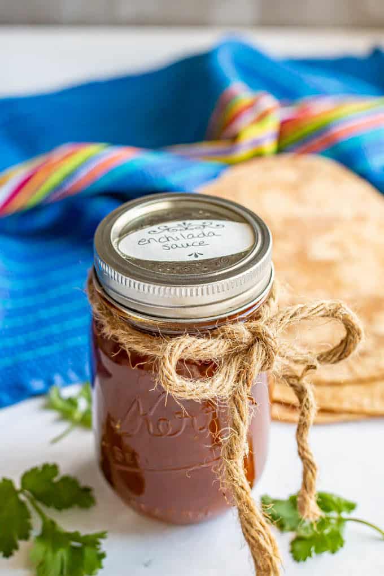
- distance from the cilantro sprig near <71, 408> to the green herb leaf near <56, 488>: 6.0 cm
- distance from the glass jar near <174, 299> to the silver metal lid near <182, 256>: 2.7 cm
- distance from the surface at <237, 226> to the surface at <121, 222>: 4.9 cm
